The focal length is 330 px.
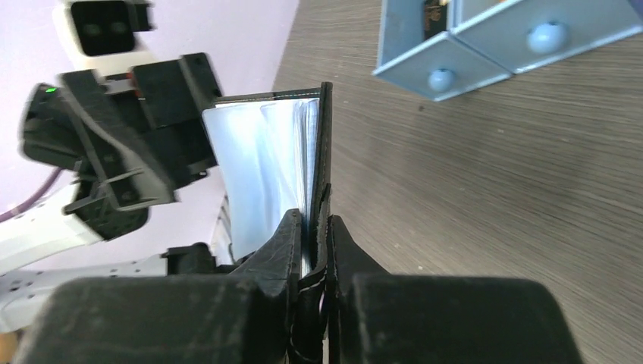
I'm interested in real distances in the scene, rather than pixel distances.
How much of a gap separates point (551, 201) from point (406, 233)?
0.414 ft

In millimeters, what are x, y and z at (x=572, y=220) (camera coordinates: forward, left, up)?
(199, -153, -23)

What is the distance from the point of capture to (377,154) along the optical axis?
0.363 metres

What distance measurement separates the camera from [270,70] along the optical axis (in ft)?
2.302

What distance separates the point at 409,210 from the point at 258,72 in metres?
0.534

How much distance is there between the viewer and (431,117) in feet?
1.011

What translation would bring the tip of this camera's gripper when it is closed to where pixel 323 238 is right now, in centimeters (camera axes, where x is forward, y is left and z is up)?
(-4.0, -0.3, -0.2)

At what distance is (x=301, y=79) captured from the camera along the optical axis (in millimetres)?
564

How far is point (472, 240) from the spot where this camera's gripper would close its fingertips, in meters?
0.159

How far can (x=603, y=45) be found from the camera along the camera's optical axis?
202mm

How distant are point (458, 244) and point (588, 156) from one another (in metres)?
0.105

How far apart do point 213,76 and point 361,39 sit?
0.786 feet

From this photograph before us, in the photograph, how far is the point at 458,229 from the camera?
0.263m

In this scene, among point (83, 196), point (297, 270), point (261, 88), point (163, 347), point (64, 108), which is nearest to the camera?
point (163, 347)

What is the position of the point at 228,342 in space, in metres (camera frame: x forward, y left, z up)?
(0.030, 0.009, -0.015)

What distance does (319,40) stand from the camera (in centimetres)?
53.3

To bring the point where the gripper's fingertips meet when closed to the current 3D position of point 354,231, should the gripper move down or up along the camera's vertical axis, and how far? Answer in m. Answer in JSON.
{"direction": "down", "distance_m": 0.038}

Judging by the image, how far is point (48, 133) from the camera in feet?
0.917

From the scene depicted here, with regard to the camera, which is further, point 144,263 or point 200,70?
point 144,263

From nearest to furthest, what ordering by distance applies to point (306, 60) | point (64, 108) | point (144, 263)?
1. point (64, 108)
2. point (144, 263)
3. point (306, 60)

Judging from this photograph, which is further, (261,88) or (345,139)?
(261,88)

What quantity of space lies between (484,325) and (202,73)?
0.901ft

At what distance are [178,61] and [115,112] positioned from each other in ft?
0.218

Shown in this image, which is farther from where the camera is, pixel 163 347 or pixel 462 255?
pixel 462 255

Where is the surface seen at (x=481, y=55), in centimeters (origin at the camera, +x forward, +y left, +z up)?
(22.4, -10.9, 8.8)

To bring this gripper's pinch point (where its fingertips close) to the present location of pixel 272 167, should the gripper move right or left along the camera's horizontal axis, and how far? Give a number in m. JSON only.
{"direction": "left", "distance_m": 0.023}

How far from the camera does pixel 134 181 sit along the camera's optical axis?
0.219 m
